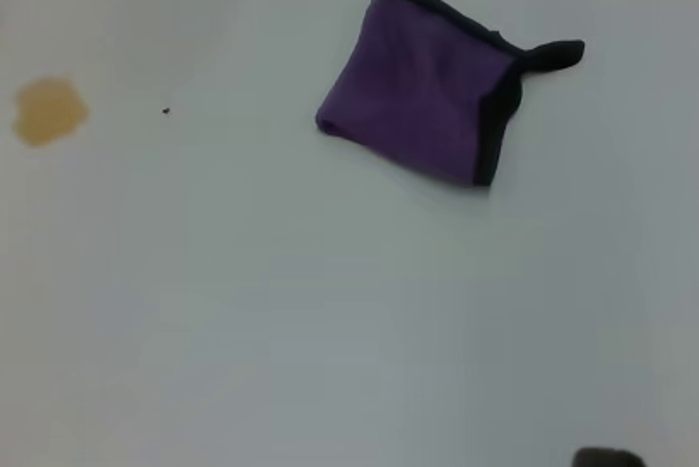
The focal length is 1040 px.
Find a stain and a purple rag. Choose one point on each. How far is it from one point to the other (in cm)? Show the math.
Stain: at (50, 106), depth ≈ 59.6 cm
Purple rag: at (426, 94), depth ≈ 59.4 cm
Difference in the image plane ≈ 21.5 cm
Depth difference = 59.6 - 59.4 = 0.2 cm
Distance = √(difference in the image plane² + depth difference²) = √(21.5² + 0.2²) = 21.5 cm
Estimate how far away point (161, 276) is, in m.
0.54
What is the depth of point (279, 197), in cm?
56.7
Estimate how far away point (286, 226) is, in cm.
55.9
